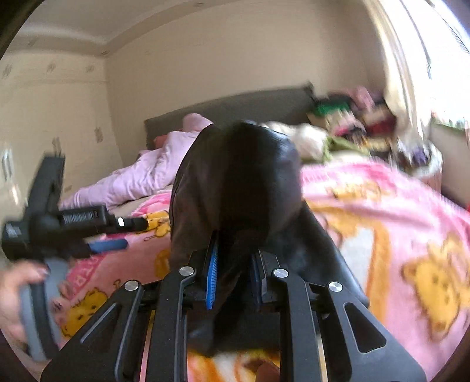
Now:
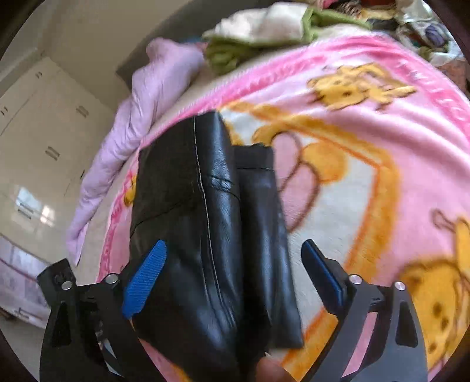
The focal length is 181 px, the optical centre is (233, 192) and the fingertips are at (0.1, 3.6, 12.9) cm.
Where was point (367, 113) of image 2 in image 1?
[367, 205]
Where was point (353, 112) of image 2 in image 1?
[358, 205]
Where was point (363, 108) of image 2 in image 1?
[364, 203]
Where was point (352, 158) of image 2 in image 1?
[360, 226]
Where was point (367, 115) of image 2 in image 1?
[367, 206]
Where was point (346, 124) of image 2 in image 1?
[354, 210]
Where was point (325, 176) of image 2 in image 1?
[345, 234]
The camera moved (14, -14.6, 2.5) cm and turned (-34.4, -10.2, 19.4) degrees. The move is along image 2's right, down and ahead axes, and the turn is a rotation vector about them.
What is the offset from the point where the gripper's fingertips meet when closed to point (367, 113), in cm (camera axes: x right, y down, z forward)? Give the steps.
Match in image 1: (367, 205)
Lens distortion: significant, but it mostly cancels in the depth
Without the rotation = (367, 205) rotated by (34.4, 10.2, -19.4) degrees = (448, -6)
Disparity in y = -6 - 113 = -119 px
Pixels from centre = -6 - 192 = -198 px
Depth = (focal length * move down - pixels from centre * move ahead) / disparity = (181 * (-14.6) - (-198) * 2.5) / (-119) = (-2642.6 - (-495)) / (-119) = -2147.6 / (-119) = 18.0 cm
Right of the camera: about 18.6 cm
Down from the camera: about -11.0 cm
Offset = (right, down, depth) - fingertips = (18.6, -11.0, 18.0) - (0.1, 3.6, 12.9) = (18.5, -14.6, 5.1) cm
Would the fingertips close on that exact spot? no
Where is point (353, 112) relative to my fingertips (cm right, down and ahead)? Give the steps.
Match in image 1: (358, 205)
Lens distortion: significant, but it mostly cancels in the depth
Without the rotation = (358, 205) rotated by (34.4, 10.2, -19.4) degrees = (431, 2)
Disparity in y = 2 - 112 = -110 px
Pixels from centre = 2 - 192 = -190 px
Depth = (focal length * move down - pixels from centre * move ahead) / disparity = (181 * (-14.6) - (-190) * 2.5) / (-110) = (-2642.6 - (-475)) / (-110) = -2167.6 / (-110) = 19.7 cm
Right of the camera: about 17.1 cm
Down from the camera: about -11.5 cm
Offset = (right, down, depth) - fingertips = (17.1, -11.5, 19.7) - (0.1, 3.6, 12.9) = (17.0, -15.1, 6.8) cm
Would the fingertips close on that exact spot? no
